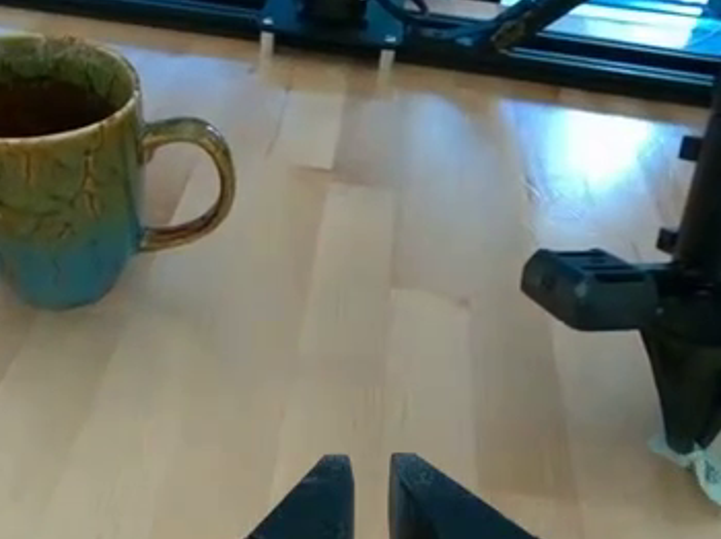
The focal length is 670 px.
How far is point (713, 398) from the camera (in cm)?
29.5
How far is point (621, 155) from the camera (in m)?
0.52
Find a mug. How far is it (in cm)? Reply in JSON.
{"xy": [48, 167], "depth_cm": 27.6}
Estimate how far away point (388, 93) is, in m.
0.55
